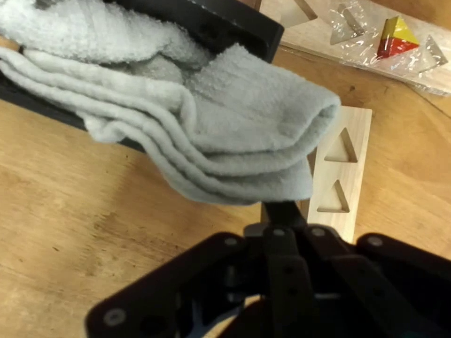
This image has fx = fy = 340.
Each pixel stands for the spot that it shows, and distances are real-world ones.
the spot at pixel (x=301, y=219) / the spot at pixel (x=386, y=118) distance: 248mm.
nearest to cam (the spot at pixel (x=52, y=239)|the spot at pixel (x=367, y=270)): The spot at pixel (x=367, y=270).
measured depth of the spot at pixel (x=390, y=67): 317mm.
